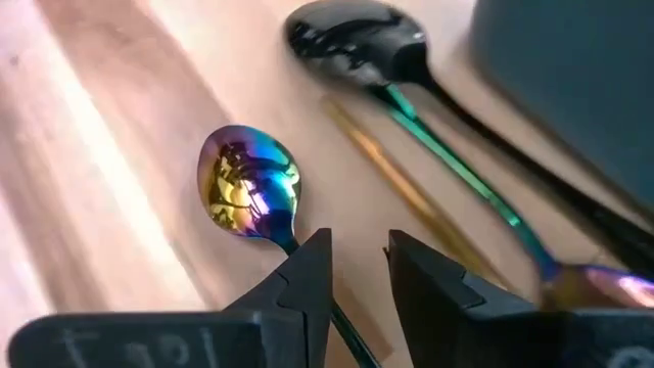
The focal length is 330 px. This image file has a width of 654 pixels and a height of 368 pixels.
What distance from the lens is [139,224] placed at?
12.0 cm

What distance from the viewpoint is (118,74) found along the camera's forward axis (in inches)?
5.47

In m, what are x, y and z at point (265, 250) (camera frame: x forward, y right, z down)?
(0.116, -0.024, 0.023)

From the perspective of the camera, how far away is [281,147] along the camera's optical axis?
0.117m

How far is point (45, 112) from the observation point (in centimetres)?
13.3

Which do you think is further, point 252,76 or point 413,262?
point 252,76

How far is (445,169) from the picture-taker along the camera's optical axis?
127 millimetres

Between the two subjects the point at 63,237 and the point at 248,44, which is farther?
the point at 248,44

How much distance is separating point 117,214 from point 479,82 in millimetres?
151

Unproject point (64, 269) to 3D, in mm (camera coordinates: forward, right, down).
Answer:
(115, -94, 30)

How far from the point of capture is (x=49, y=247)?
118mm

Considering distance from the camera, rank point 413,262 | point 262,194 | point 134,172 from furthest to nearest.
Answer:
point 134,172
point 262,194
point 413,262

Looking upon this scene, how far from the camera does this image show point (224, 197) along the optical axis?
0.350 feet

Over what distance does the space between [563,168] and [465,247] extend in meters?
0.051

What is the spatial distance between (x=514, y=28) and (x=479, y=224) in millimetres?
67

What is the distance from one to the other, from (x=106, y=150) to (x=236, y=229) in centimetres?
6.7

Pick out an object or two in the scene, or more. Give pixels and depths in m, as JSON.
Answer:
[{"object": "gold handle", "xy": [398, 184], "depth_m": 0.125}, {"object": "black spoon", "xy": [352, 37], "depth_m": 0.134}, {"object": "iridescent spoon", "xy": [248, 194], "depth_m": 0.105}]

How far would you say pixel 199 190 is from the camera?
0.114 m
